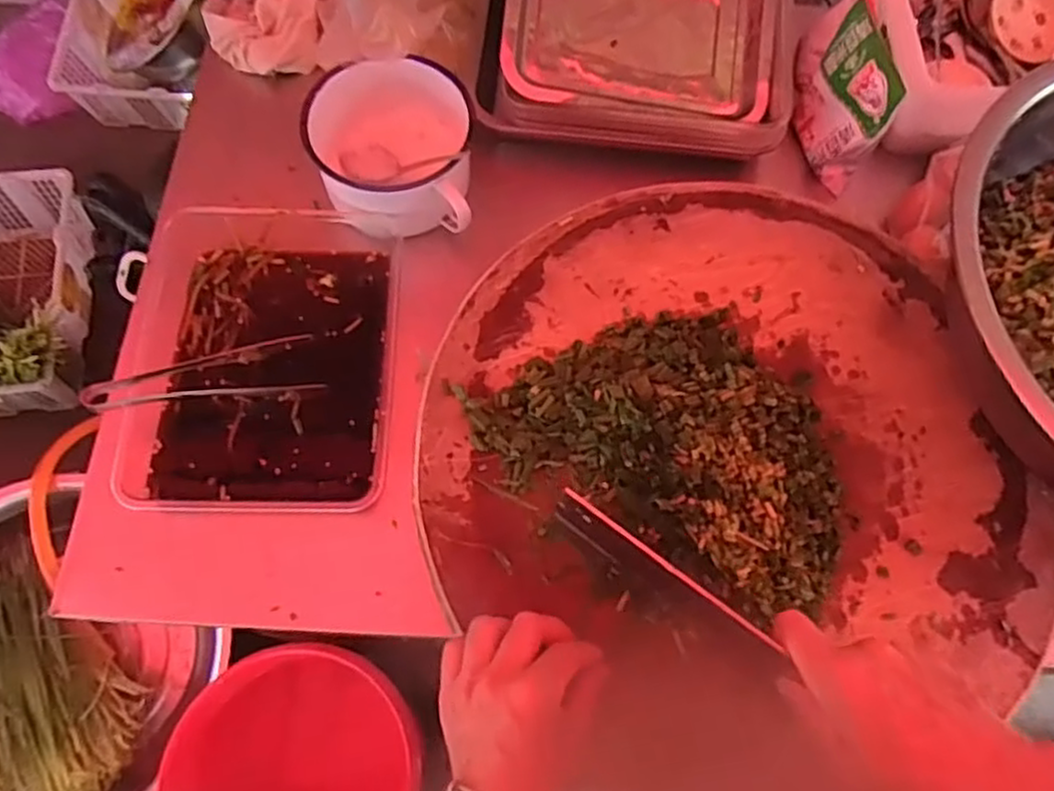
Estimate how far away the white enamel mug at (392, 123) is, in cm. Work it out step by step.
Endpoints: (387, 57), (385, 238)
Physical size ≈ 16.6 cm
Size in the image = √((387 − 385)² + (238 − 57)²) = 181 px
Focal length ≈ 740 px
Distance from the camera = focal length × physical size ÷ size in the image = 740 × 16.6 ÷ 181 = 67.9 cm
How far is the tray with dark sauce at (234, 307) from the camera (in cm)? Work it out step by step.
Endpoints: (254, 207), (254, 508)
Physical size ≈ 25.4 cm
Size in the image = 508 − 207 = 301 px
Distance from the camera = focal length × physical size ÷ size in the image = 740 × 25.4 ÷ 301 = 62.4 cm
